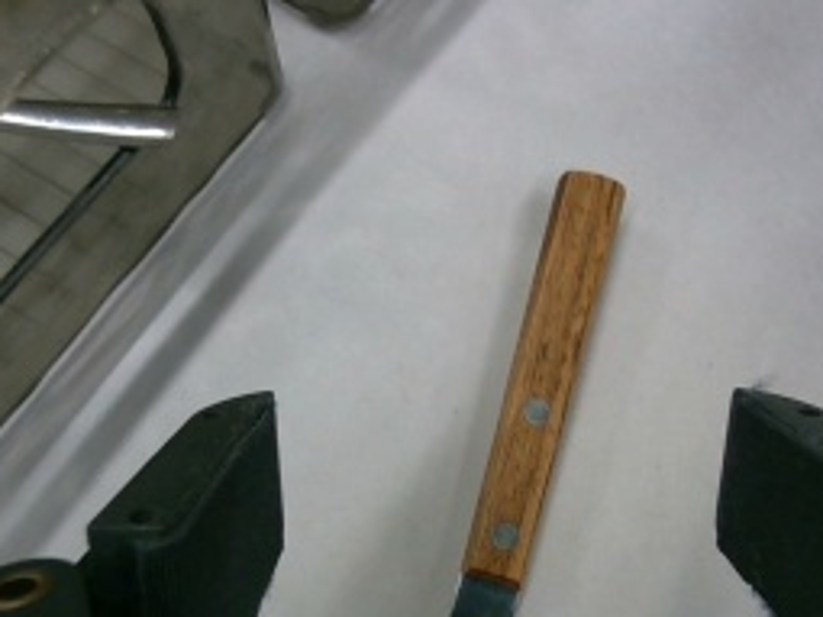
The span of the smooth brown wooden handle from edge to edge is 1.4 centimetres.
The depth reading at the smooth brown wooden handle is 16.8 centimetres.
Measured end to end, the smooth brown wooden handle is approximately 9.7 centimetres.
